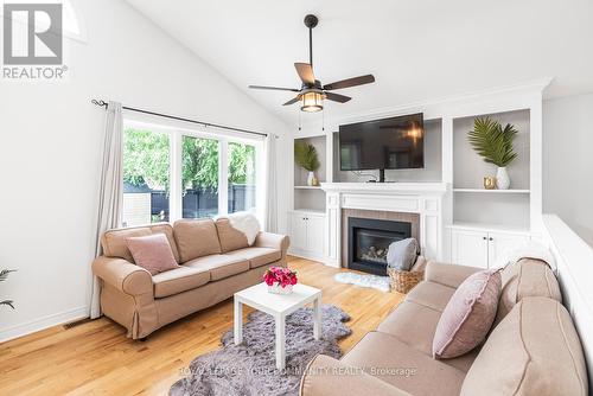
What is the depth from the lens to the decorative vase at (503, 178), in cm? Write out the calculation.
Edge pixels: (502, 166), (504, 189)
Actual size across the view ≈ 27.4 cm
Size in the image = √((504 - 502)² + (189 - 166)²) = 23 px
Focal length ≈ 290 px
Depth = focal length · actual size / size in the image = 290 · 27.4 / 23 = 345.5 cm
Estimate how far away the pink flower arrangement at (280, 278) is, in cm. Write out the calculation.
Edge pixels: (263, 275), (297, 279)
Actual size across the view ≈ 28.0 cm
Size in the image = √((297 - 263)² + (279 - 275)²) = 34 px
Depth = focal length · actual size / size in the image = 290 · 28.0 / 34 = 238.8 cm
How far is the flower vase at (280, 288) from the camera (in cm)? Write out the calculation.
Edge pixels: (267, 287), (293, 290)
Actual size across the view ≈ 21.5 cm
Size in the image = √((293 - 267)² + (290 - 287)²) = 26 px
Depth = focal length · actual size / size in the image = 290 · 21.5 / 26 = 239.8 cm
